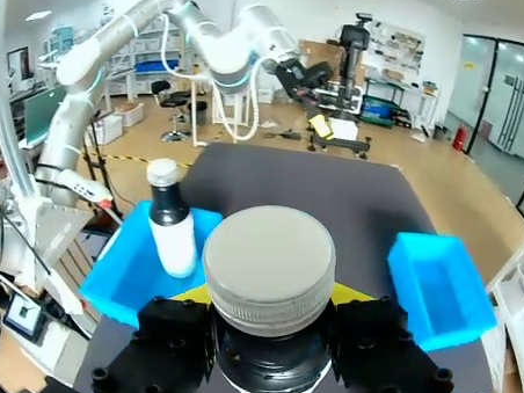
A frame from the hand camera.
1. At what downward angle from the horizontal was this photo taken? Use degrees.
36
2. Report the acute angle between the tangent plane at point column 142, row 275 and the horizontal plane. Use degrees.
1
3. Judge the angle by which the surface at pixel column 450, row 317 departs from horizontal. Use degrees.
2
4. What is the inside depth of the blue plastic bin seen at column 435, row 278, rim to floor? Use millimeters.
66
